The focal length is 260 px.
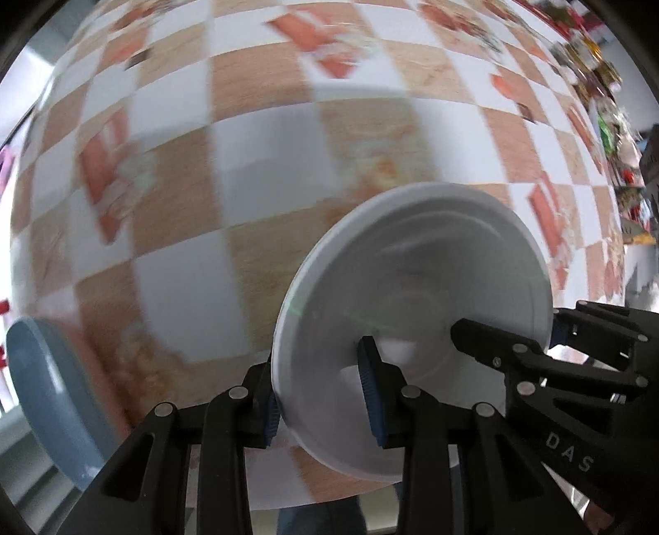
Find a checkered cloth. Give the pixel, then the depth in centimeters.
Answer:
(247, 172), 12.2 centimeters

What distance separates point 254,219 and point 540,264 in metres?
0.148

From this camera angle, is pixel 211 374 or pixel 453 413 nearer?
pixel 453 413

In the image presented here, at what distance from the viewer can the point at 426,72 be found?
14.1cm

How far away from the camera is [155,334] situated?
4.53 inches

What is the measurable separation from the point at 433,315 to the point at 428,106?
137mm

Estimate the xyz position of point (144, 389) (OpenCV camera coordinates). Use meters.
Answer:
(-0.115, 0.074, 0.114)

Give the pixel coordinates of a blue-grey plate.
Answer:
[48,395]

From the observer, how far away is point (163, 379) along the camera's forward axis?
116mm

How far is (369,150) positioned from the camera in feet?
0.432

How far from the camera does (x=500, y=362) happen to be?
0.289ft

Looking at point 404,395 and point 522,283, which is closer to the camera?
point 404,395

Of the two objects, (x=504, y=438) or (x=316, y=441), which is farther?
(x=316, y=441)

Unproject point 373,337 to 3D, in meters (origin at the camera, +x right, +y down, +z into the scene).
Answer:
(0.022, 0.035, 0.124)

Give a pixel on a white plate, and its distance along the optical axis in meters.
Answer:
(421, 296), 0.128 meters

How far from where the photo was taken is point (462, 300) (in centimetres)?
12.6

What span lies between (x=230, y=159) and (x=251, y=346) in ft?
0.324

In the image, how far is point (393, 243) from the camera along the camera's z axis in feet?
0.366

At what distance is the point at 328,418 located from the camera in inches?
4.01

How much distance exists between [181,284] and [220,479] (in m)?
0.100
